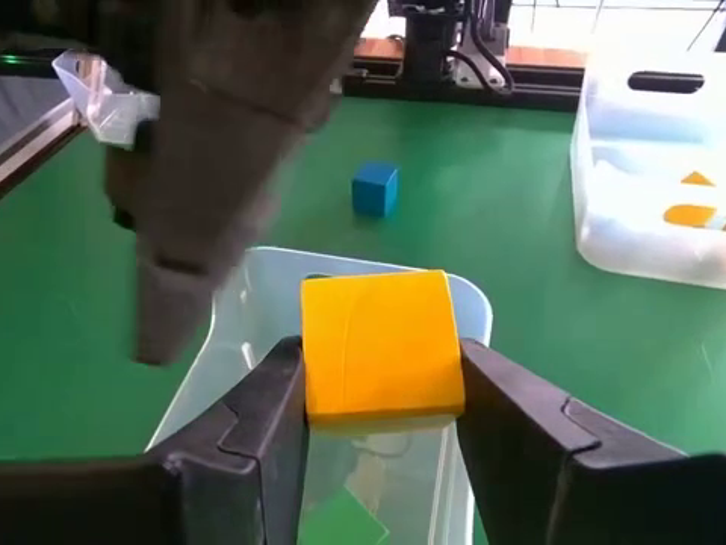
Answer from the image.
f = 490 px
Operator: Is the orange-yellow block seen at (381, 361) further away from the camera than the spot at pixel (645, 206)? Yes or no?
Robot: No.
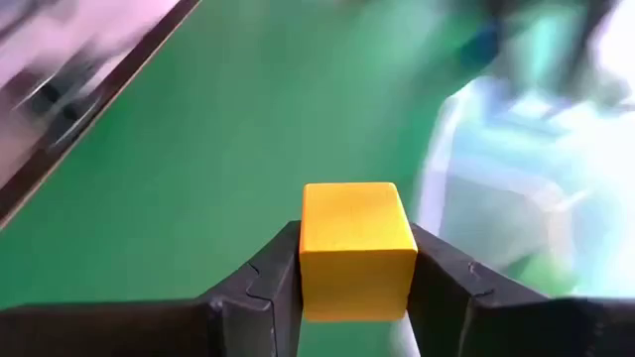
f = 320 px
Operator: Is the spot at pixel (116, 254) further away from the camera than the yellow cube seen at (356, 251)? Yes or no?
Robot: Yes.
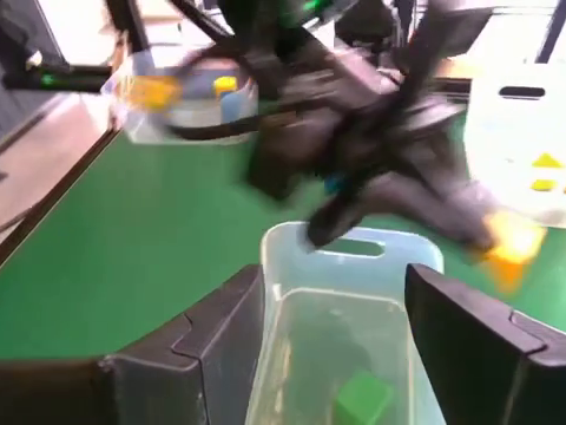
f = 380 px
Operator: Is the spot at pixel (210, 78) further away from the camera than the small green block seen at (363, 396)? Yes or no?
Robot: Yes.
